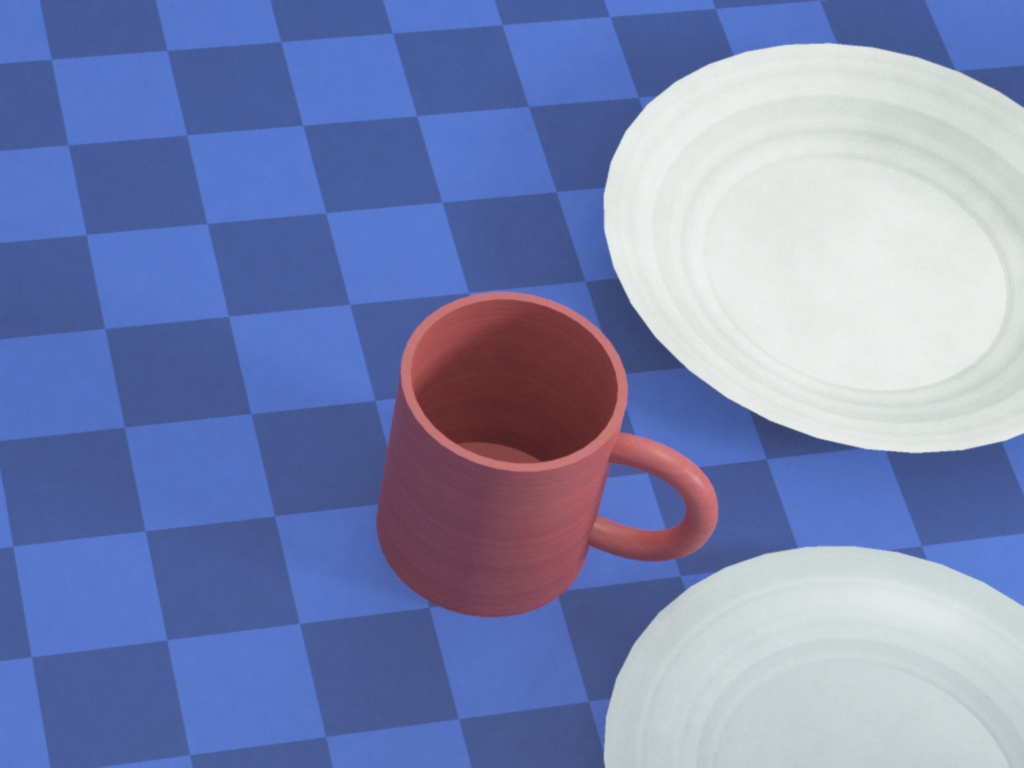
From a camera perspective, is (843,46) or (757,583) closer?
(757,583)

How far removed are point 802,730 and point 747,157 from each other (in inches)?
9.44

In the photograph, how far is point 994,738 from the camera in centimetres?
95.0

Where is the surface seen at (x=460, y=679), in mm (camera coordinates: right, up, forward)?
(-16, -92, 943)

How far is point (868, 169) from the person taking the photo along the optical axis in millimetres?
1098

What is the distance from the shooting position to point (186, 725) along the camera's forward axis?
91.9cm

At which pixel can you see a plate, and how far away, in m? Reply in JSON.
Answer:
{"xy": [833, 242], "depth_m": 1.073}

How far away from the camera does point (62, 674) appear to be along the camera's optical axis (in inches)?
36.41

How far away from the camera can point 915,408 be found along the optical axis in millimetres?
1023

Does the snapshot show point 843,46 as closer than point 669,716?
No

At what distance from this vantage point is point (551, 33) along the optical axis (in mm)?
1126

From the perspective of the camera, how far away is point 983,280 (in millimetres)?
1071

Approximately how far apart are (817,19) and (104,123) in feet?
0.907

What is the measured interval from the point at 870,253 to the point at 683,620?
0.187 meters

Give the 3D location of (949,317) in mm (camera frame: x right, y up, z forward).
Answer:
(153, 23, 1058)

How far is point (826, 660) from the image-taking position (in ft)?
3.150

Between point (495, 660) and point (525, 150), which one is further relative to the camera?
point (525, 150)

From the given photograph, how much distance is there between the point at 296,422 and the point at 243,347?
0.036 meters
